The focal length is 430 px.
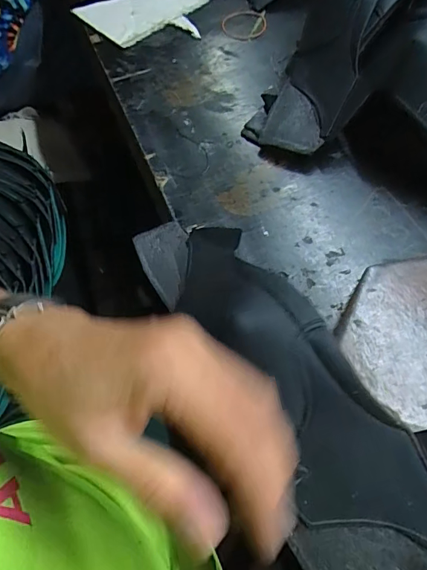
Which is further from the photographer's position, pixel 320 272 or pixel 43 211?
pixel 43 211

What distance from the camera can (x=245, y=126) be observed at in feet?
1.501

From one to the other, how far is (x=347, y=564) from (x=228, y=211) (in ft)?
0.978

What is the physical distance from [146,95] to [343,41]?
0.745 ft

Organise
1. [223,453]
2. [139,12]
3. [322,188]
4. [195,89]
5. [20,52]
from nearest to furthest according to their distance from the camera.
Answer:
[223,453] → [322,188] → [195,89] → [139,12] → [20,52]

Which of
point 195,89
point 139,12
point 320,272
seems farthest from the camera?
point 139,12

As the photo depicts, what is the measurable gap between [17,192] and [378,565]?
0.592m

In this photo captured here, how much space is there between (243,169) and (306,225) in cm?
9.1

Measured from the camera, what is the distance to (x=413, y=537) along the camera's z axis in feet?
0.688

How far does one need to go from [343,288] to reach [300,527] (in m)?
0.205

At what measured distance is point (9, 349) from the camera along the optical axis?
0.213 metres

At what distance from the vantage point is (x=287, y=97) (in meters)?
0.443

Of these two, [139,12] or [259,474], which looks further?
[139,12]

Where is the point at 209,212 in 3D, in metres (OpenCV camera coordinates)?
(-0.004, -0.072, 0.419)

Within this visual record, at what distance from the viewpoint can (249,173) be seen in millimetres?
433

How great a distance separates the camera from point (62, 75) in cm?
71.7

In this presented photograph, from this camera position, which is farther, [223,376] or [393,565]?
[393,565]

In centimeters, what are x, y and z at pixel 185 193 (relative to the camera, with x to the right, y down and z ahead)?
(-2.8, -9.3, 43.0)

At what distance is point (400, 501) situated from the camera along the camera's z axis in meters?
0.216

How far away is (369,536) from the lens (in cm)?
21.8

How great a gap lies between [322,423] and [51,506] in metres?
0.155

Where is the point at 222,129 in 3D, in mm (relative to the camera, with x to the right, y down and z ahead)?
(10, -172, 465)

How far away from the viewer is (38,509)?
0.230 metres
